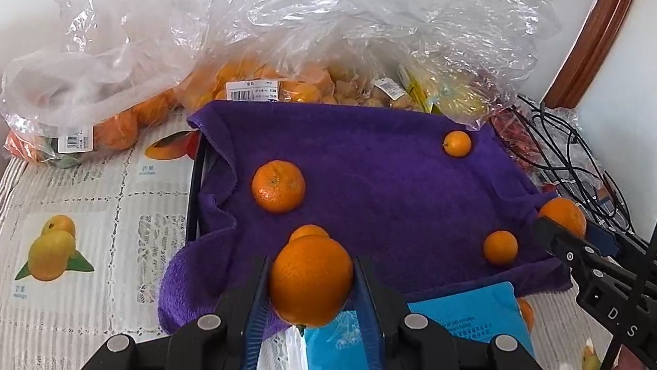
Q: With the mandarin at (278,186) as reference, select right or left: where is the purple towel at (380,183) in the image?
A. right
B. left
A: A
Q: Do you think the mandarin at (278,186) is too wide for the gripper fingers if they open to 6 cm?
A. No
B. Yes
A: A
